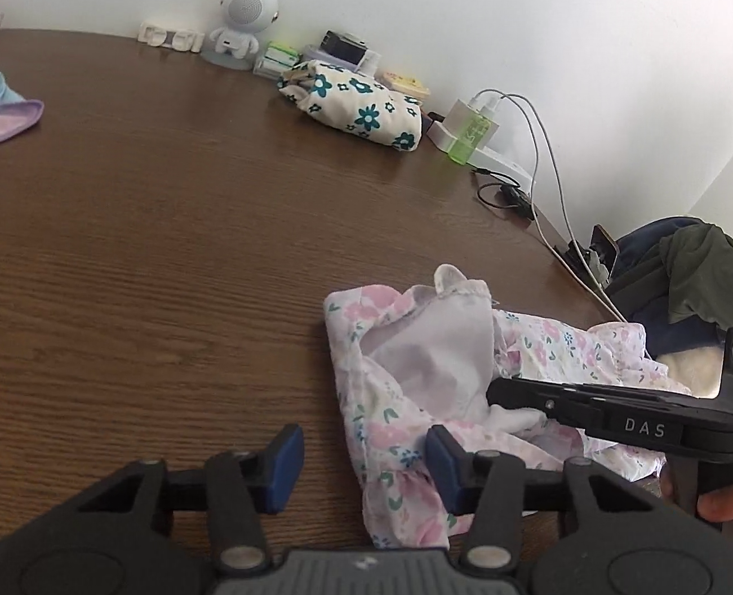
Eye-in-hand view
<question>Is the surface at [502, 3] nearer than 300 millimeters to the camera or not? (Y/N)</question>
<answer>N.</answer>
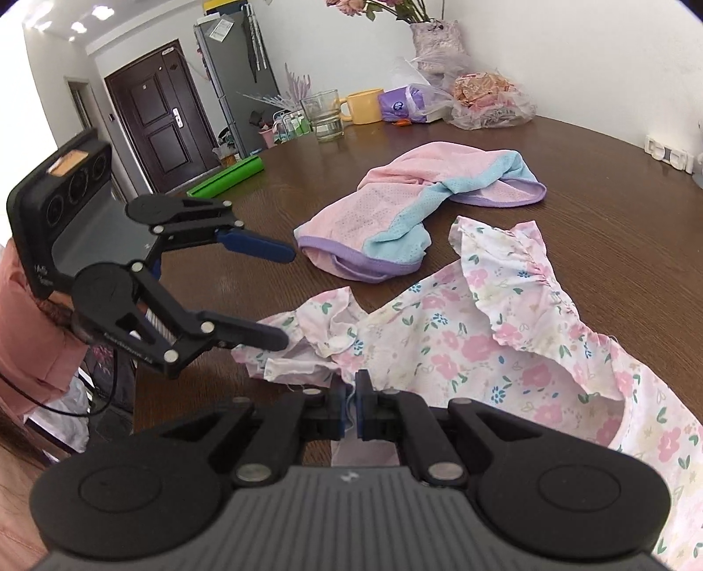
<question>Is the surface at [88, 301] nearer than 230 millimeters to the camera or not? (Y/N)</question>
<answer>Y.</answer>
